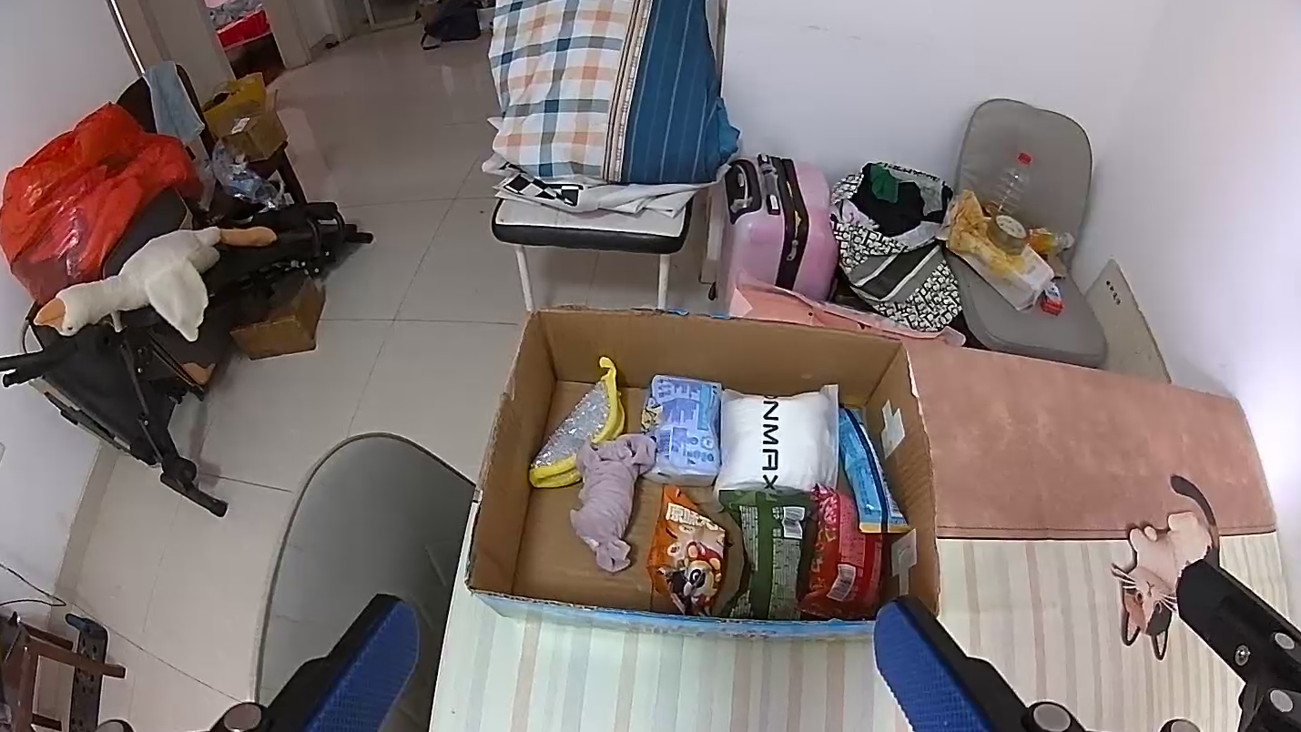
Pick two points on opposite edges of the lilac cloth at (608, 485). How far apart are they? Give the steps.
Actual size ≈ 9.8 cm
Edges: (593, 550), (620, 436)
Apparent size = √((620 - 593)² + (550 - 436)²) = 117 px
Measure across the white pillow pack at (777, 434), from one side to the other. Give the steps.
Actual size ≈ 7.9 cm
Edges: (777, 397), (777, 489)
Apparent size = 489 - 397 = 92 px
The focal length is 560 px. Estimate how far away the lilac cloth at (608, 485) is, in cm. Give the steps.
Distance from the camera = focal length · actual size / apparent size = 560 · 9.8 / 117 = 46.9 cm
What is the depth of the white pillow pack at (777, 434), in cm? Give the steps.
Distance from the camera = focal length · actual size / apparent size = 560 · 7.9 / 92 = 48.1 cm
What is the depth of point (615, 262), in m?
1.639
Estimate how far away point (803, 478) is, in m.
0.448
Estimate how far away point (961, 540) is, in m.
0.474
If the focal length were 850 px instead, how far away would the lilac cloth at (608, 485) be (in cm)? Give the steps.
Distance from the camera = focal length · actual size / apparent size = 850 · 9.8 / 117 = 71.2 cm
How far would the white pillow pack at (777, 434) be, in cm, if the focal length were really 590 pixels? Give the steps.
Distance from the camera = focal length · actual size / apparent size = 590 · 7.9 / 92 = 50.7 cm
